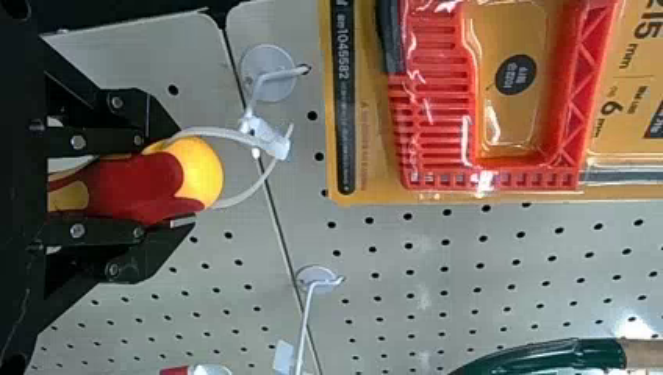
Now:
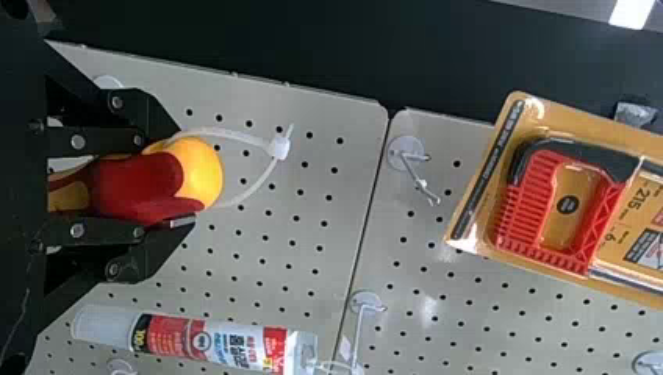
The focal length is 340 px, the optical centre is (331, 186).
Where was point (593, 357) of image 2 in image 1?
[632, 258]
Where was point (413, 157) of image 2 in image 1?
[281, 75]
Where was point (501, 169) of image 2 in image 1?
[364, 53]
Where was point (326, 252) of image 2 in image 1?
[238, 237]
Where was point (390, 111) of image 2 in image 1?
[217, 17]
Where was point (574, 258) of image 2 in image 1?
[551, 167]
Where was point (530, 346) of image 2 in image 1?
[544, 268]
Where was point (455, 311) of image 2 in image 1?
[432, 257]
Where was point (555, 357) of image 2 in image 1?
[580, 271]
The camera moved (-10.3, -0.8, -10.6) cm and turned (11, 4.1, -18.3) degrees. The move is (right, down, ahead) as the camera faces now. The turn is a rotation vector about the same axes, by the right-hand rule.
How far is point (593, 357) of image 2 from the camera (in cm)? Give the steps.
Match in image 1: (632, 258)
Lens distortion: small
Without the rotation = (632, 258) rotated by (-11, -4.1, 18.3) degrees = (567, 415)
Disparity in y = 415 - 357 = 58 px
Pixels from centre = 415 - 186 = 229 px
Depth = (focal length * move down - pixels from centre * move ahead) / disparity = (340 * (-0.8) - 229 * (-10.6)) / 58 = (-272 - (-2427.4)) / 58 = 2155.4 / 58 = 37.2 cm
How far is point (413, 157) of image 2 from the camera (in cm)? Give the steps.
Match in image 1: (281, 75)
Lens distortion: small
Without the rotation = (281, 75) rotated by (-11, -4.1, 18.3) degrees = (285, 129)
Disparity in x = 285 - 413 = -128 px
Pixels from centre = 285 - 331 = -46 px
Depth = (focal length * move right - pixels from centre * move ahead) / disparity = (340 * (-10.3) - (-46) * (-10.6)) / (-128) = (-3502 - 487.6) / (-128) = -3989.6 / (-128) = 31.2 cm
